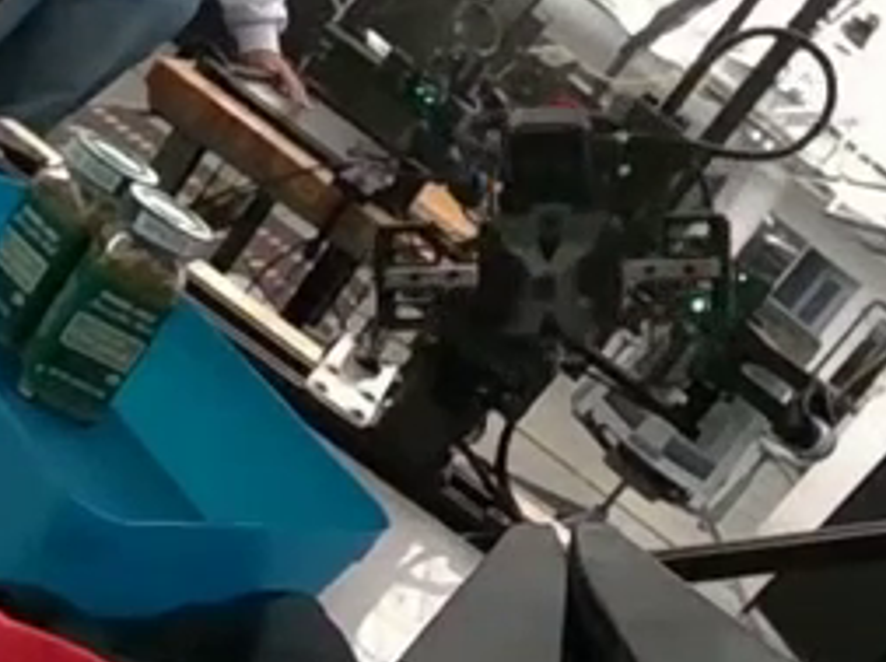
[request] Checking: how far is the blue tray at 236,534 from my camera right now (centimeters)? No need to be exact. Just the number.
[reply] 41
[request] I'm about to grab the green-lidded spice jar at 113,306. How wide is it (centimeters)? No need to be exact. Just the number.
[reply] 4
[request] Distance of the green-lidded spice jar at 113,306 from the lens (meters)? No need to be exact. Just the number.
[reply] 0.52
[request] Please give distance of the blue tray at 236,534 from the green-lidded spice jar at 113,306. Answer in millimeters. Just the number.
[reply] 166
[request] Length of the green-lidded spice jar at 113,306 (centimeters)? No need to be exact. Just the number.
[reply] 11
